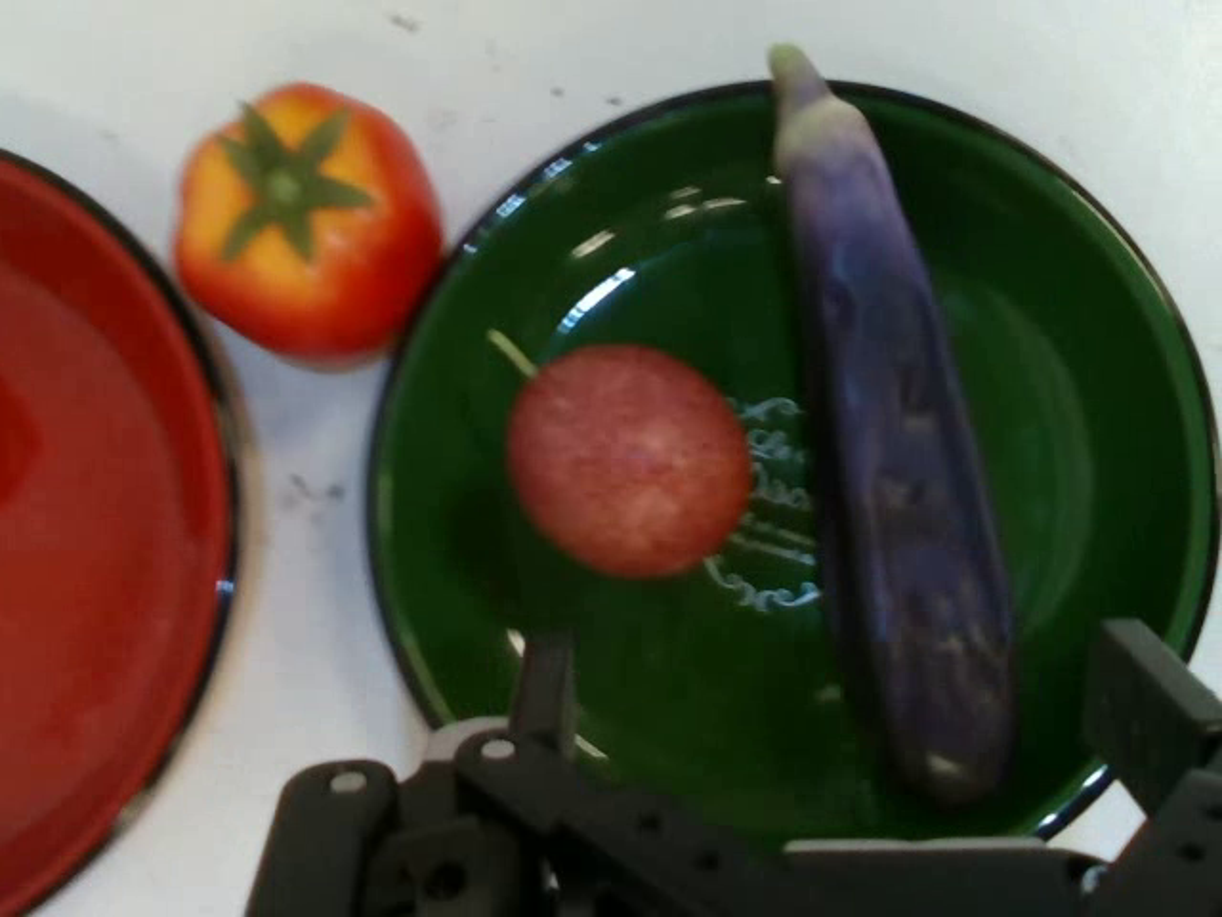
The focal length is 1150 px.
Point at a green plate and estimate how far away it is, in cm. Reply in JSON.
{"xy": [1070, 383], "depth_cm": 33.0}
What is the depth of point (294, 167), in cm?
30.5
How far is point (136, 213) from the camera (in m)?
0.372
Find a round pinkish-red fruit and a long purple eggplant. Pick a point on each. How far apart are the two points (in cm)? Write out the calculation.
Round pinkish-red fruit: pixel (629, 461), depth ≈ 28.9 cm
Long purple eggplant: pixel (896, 440), depth ≈ 29.9 cm
Gap across the image ≈ 6.9 cm
Depth gap = 29.9 - 28.9 = 1.0 cm
Distance = sqrt(gap across the image^2 + depth gap^2) = sqrt(6.9^2 + 1.0^2) = 7.0 cm
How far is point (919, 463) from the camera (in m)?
0.298
